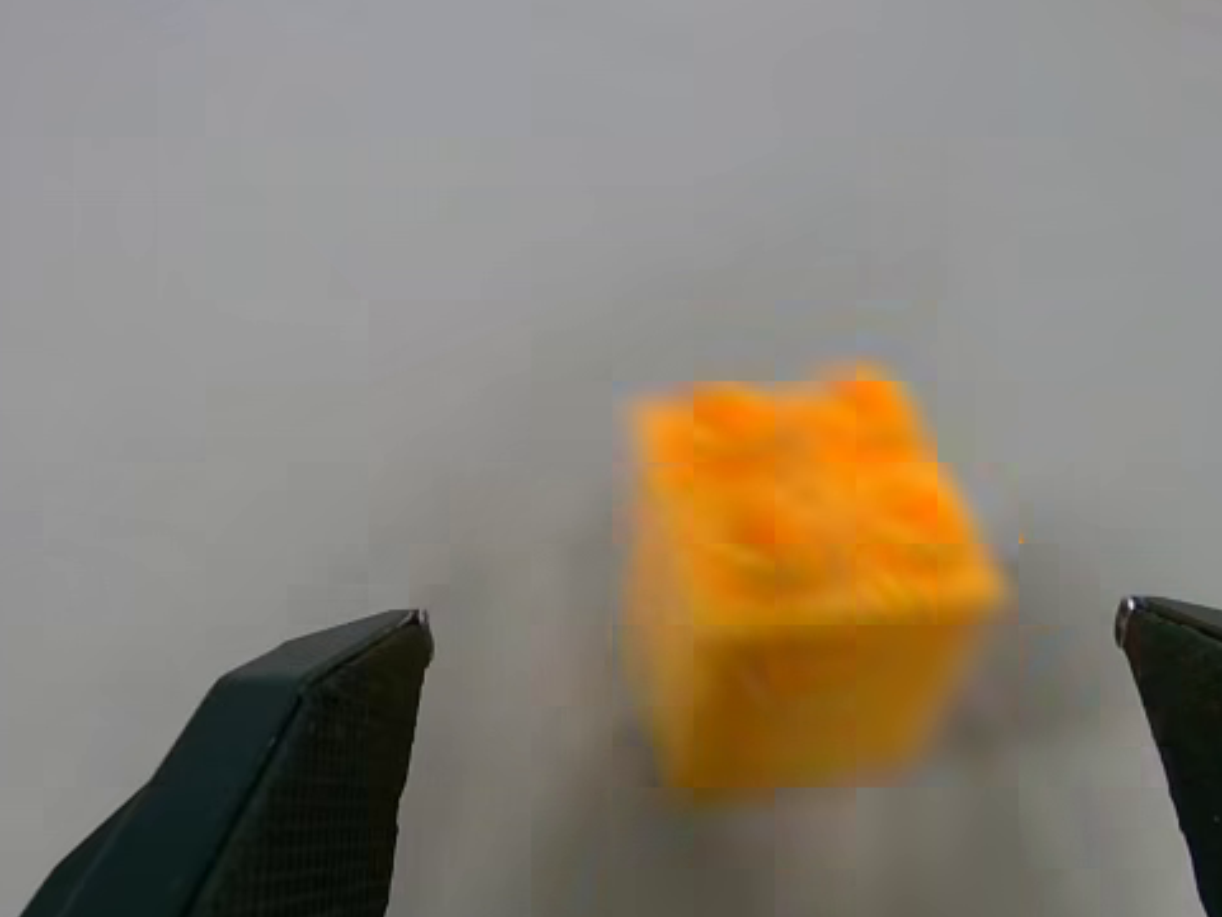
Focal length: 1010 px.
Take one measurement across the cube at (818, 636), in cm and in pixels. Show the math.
Physical size: about 5.1 cm
Endpoints: (791, 387), (834, 783)
Apparent size = sqrt((834 - 791)^2 + (783 - 387)^2) = 398 px
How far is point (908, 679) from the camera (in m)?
0.12
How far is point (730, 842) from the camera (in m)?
0.13
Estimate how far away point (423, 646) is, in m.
0.10
